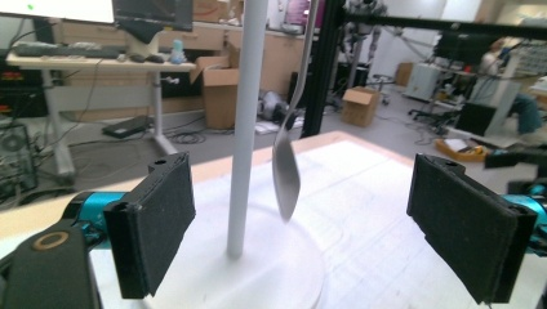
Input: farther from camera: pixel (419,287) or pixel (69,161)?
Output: pixel (69,161)
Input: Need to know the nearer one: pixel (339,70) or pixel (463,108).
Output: pixel (463,108)
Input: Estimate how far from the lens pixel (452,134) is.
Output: 2.99 m
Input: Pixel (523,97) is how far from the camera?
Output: 3.21 m
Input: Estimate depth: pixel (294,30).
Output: 3.40 m
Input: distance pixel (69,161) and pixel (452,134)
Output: 3.40 m
